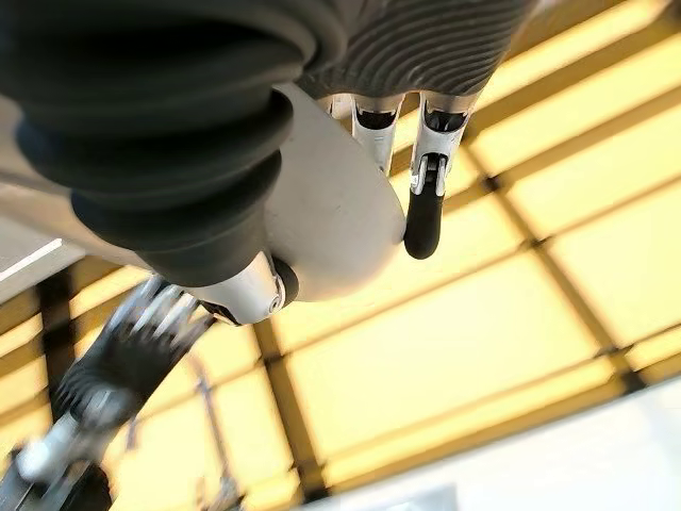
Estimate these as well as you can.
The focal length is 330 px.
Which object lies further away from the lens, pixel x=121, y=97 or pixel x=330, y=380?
pixel x=330, y=380

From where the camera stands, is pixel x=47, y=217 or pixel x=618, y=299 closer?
pixel x=47, y=217

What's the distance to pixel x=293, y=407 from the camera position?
84.6 cm

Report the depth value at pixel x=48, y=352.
111.2 cm

